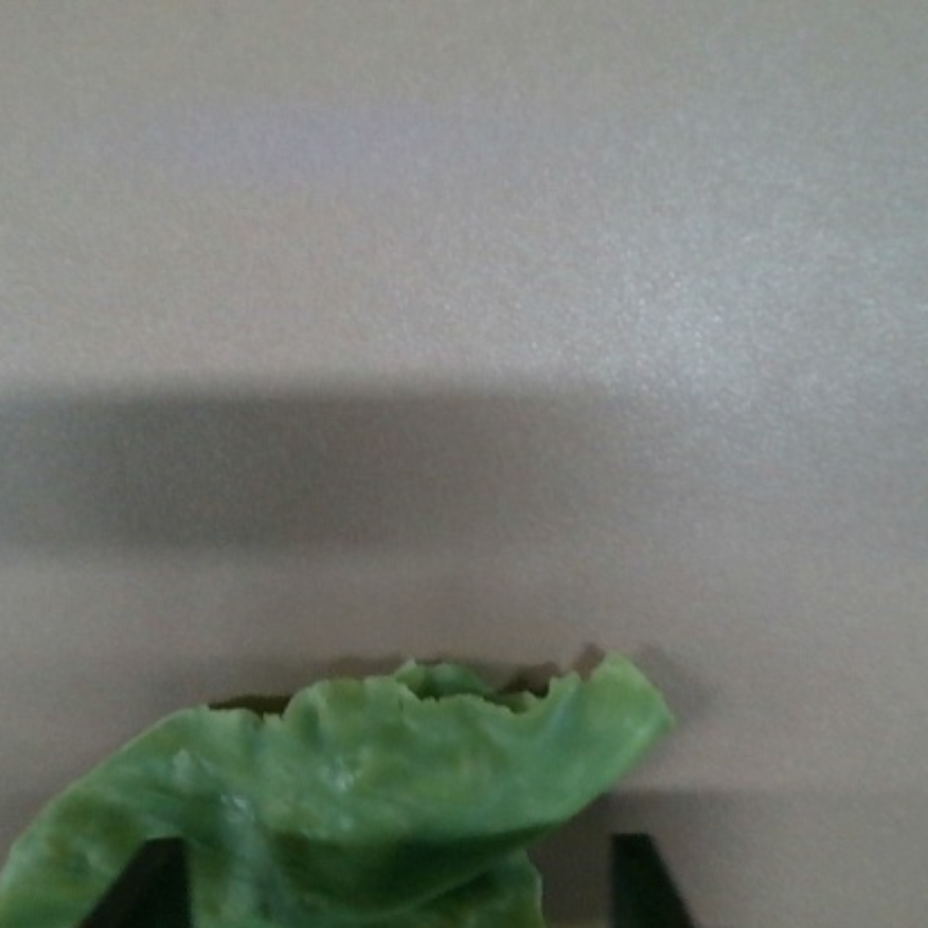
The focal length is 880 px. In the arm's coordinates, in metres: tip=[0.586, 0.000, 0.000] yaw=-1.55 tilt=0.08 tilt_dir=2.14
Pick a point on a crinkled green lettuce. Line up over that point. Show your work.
Crinkled green lettuce: pixel (359, 823)
Where the gripper would land: (401, 861)
Error right in the image ≈ -0.004 m
Error up in the image ≈ 0.018 m
Image right, in the arm's axes = (cos(yaw), sin(yaw)) = (cos(-1.55), sin(-1.55)) = (0.021, -1.000)
Image up, in the arm's axes = (-sin(yaw), cos(yaw)) = (1.000, 0.021)
Move = error right · image right + error up · image up = -0.004 · (0.021, -1.000) + 0.018 · (1.000, 0.021) = (0.018, 0.004) m
Goal = tip + move = (0.586, 0.000) + (0.018, 0.004) = (0.604, 0.004) m
Distance to move = √(0.018² + 0.004²) = 0.018 m
Lined up before the move (within 0.02 m)? 0.018 < 0.02, so yes
